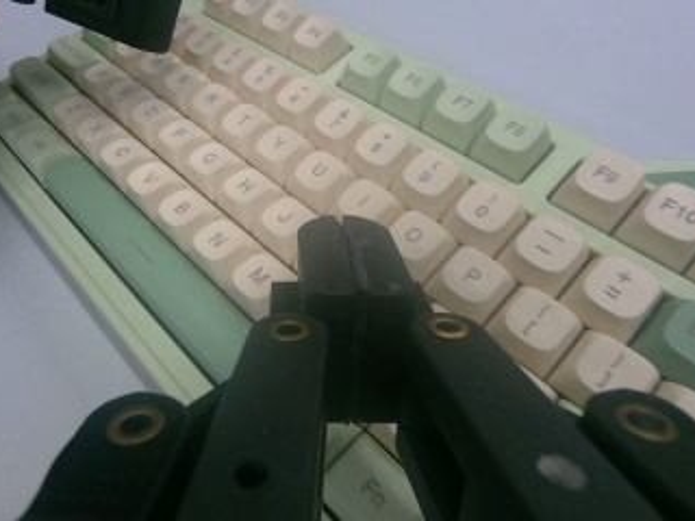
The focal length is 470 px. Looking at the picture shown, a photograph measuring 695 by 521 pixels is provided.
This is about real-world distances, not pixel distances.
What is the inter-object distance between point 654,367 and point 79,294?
0.573ft

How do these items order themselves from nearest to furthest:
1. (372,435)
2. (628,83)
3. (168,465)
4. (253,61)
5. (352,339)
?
(168,465), (352,339), (372,435), (253,61), (628,83)

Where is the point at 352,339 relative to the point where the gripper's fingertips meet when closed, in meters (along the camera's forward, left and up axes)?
(-0.035, -0.002, -0.006)

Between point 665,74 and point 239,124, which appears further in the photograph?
point 665,74

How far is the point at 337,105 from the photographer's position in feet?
0.520

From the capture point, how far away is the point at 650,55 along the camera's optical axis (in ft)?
0.724

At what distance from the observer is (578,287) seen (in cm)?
12.1

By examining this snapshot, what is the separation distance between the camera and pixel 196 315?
0.127 m

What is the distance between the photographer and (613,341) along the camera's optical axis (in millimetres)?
114

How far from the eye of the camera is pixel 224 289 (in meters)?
0.133

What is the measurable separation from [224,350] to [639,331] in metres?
0.102

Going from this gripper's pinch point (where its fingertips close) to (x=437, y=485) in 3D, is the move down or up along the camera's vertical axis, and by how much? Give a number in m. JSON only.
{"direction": "down", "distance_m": 0.024}

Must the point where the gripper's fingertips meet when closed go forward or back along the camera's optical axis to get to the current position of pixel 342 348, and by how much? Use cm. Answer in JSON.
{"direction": "back", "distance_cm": 3.5}

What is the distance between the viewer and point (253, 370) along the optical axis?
0.201 ft

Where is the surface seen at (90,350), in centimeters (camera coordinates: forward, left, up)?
(15.1, 8.7, -3.0)

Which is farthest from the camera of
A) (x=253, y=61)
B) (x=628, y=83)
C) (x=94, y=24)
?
(x=628, y=83)

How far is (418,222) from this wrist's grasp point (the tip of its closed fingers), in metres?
0.035

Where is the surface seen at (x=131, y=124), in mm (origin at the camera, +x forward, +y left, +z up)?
(170, 81, 51)

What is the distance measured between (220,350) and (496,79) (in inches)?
6.85

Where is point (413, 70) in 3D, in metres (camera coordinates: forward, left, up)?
(0.161, -0.022, 0.064)

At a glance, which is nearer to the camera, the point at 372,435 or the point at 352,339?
the point at 352,339

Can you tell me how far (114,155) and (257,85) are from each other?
5.7 cm

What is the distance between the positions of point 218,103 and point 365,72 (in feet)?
0.178

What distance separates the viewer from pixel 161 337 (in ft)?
0.420

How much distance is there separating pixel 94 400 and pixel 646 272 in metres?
0.159

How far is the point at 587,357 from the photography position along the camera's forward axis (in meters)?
0.113

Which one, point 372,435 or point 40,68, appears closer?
point 372,435
